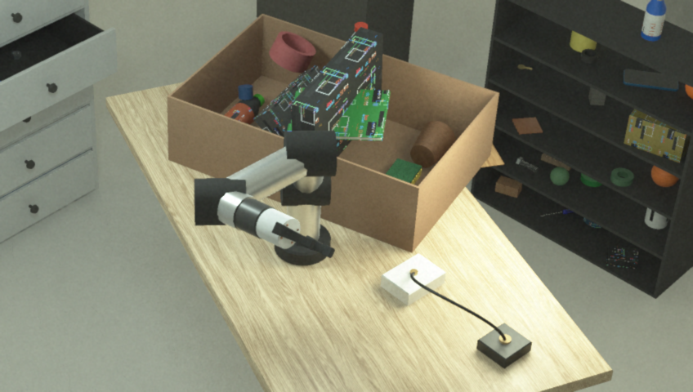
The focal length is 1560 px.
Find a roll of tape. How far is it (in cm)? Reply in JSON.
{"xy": [292, 51], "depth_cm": 346.2}
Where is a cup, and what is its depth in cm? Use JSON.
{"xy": [432, 144], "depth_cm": 340.2}
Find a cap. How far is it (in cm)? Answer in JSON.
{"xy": [245, 91], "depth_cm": 351.5}
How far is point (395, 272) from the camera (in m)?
3.12
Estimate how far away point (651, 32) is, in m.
4.26
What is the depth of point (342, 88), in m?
3.29
